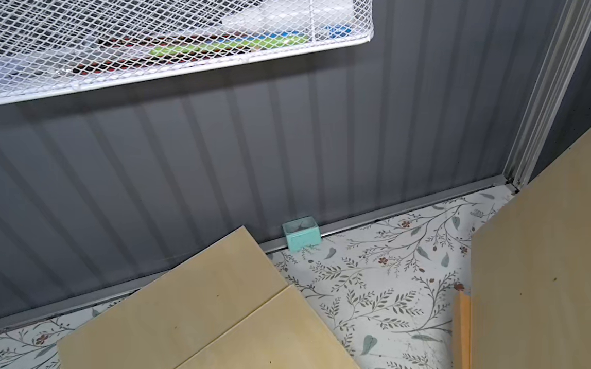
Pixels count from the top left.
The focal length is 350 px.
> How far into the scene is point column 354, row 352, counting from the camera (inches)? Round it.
18 inches
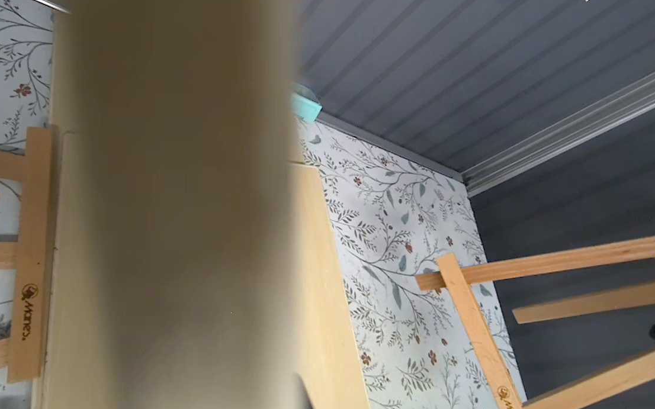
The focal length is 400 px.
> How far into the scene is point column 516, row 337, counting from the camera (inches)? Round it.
32 inches
